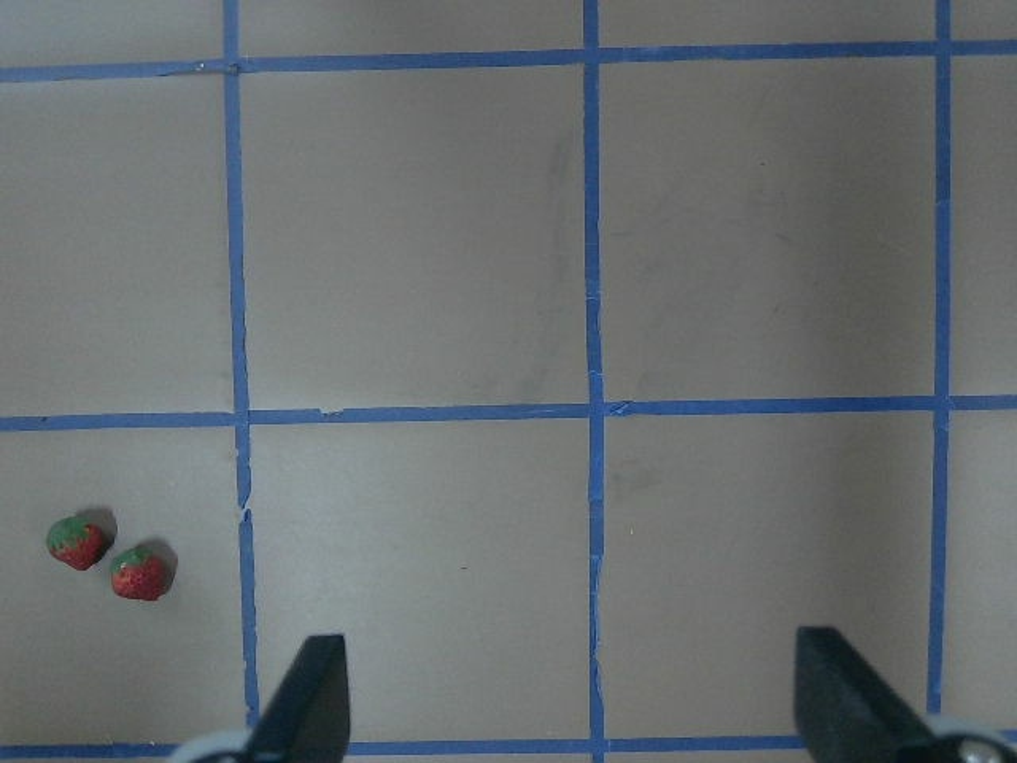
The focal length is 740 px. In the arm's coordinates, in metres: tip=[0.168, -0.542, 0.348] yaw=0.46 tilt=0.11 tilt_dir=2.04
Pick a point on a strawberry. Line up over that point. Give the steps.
Strawberry: pixel (75, 541)
Where the gripper would land: (535, 472)
Offset right in the picture ≈ -0.304 m
Offset up in the picture ≈ -0.036 m
Picture right, in the arm's axes = (cos(yaw), sin(yaw)) = (cos(0.46), sin(0.46)) = (0.896, 0.444)
Picture up, in the arm's axes = (-sin(yaw), cos(yaw)) = (-0.444, 0.896)
Move = offset right · picture right + offset up · picture up = -0.304 · (0.896, 0.444) + (-0.036) · (-0.444, 0.896) = (-0.256, -0.167) m
Target = tip + move = (0.168, -0.542) + (-0.256, -0.167) = (-0.088, -0.709) m
Distance to move = √((-0.256)² + (-0.167)²) = 0.306 m
Lined up to begin with (within 0.02 m)? 0.306 ≥ 0.02, so no
